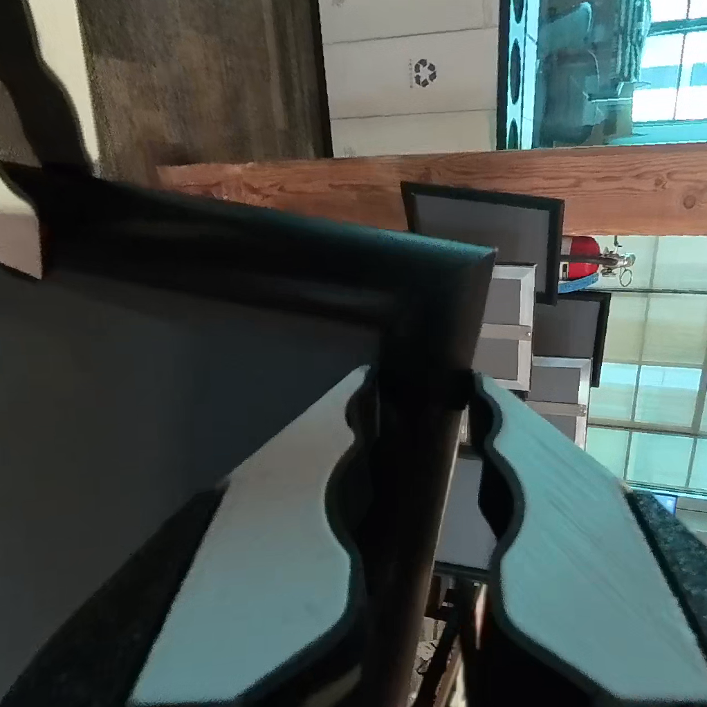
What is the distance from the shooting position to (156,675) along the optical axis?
6.4cm

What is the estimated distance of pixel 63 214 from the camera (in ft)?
0.555

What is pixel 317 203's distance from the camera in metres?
1.515

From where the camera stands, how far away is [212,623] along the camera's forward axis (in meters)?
0.070

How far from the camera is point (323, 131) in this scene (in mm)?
2498

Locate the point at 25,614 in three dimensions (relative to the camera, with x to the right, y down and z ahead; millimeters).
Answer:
(-100, 86, 183)

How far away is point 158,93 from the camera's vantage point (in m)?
1.726

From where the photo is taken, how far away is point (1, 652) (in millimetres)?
185

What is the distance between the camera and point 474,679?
2.349m

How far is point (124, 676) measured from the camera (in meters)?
0.065
